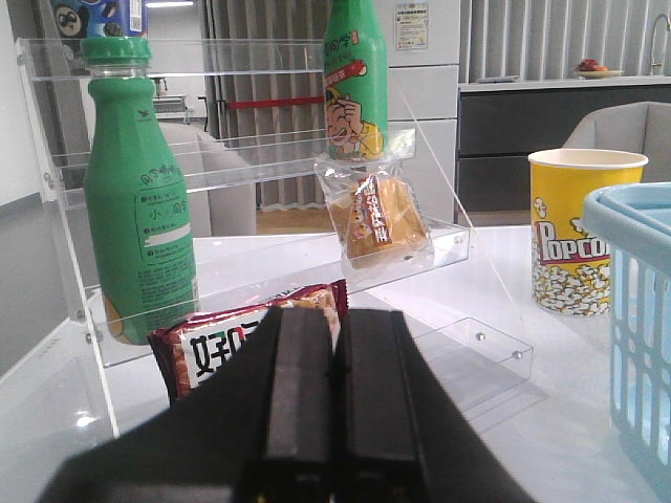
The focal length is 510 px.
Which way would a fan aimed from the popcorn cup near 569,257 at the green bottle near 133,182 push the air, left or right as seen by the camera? Left
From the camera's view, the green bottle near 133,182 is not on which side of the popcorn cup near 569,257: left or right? Right
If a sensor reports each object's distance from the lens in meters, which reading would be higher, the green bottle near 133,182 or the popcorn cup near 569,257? The popcorn cup
